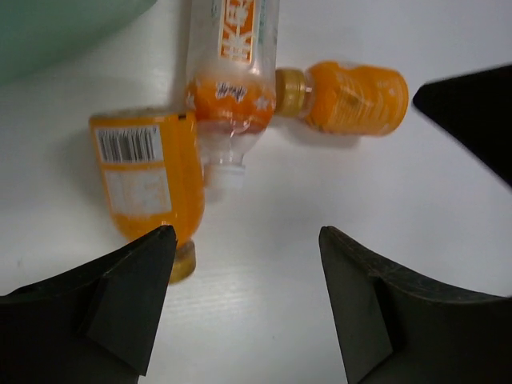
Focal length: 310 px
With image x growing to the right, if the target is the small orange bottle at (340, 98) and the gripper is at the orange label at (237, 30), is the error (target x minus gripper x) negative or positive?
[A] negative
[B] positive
[B] positive
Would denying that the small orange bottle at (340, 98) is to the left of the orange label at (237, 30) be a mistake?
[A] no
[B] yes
[A] no
